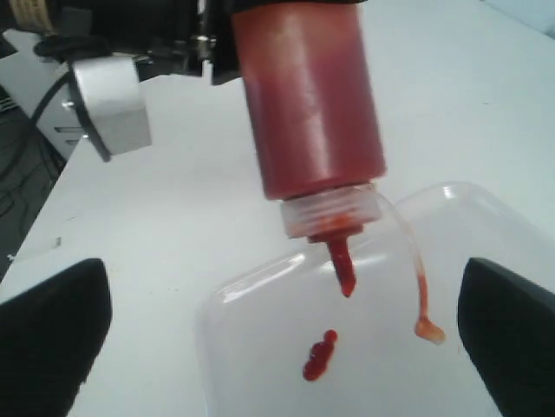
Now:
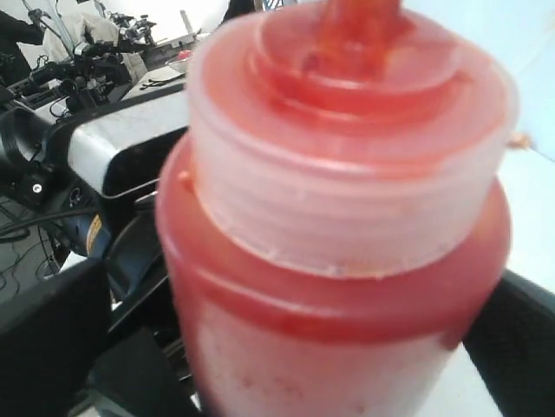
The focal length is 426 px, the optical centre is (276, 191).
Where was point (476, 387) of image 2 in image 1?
hidden
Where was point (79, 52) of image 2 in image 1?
out of view
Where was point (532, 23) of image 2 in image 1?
out of view
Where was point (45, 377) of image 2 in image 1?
on the gripper
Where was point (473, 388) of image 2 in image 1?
hidden
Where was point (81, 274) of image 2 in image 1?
on the gripper
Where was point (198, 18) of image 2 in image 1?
out of view
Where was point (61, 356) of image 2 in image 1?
on the gripper
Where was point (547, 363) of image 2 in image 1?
on the gripper
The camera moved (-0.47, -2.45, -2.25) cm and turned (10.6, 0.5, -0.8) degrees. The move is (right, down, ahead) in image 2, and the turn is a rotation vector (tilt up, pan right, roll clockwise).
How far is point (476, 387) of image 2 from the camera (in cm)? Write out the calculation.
Same point in image 1: hidden, so can't triangulate
Estimated depth ≈ 32.2 cm
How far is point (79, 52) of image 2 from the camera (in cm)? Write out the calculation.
Same point in image 1: out of view, so can't triangulate
Estimated depth ≈ 111.7 cm
